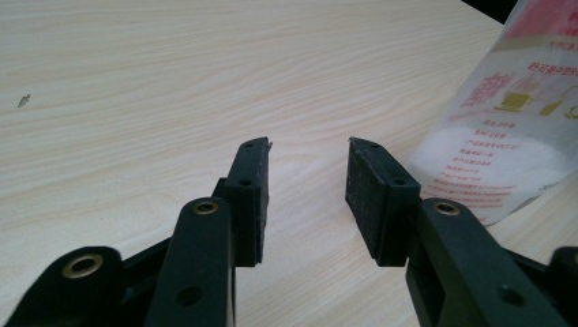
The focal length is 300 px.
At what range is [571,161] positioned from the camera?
0.152 meters

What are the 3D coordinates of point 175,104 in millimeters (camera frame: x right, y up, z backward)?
(-99, 52, -258)

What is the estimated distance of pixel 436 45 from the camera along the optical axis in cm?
42.2

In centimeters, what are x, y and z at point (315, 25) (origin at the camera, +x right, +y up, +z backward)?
(3.6, 18.5, -39.5)

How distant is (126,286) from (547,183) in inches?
8.12

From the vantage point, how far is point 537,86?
0.373 ft

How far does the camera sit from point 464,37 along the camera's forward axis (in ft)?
1.500

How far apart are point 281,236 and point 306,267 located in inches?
1.01

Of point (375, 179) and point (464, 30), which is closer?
point (375, 179)

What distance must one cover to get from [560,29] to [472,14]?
0.542m

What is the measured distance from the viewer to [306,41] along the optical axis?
365 millimetres

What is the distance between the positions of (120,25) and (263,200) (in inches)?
12.86

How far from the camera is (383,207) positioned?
81mm

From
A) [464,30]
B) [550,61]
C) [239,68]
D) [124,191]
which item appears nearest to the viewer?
[550,61]

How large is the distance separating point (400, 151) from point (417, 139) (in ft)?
0.100

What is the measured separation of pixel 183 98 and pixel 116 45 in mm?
104

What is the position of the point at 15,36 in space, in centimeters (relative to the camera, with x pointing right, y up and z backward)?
(-25.7, 12.0, -27.7)

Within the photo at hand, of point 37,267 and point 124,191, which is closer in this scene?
point 37,267

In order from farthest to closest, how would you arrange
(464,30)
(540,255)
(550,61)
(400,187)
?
(464,30)
(540,255)
(550,61)
(400,187)

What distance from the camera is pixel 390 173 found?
0.281 ft

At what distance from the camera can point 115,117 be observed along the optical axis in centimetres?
23.7

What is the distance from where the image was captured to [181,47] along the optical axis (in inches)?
12.32

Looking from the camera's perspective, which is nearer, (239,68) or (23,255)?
(23,255)
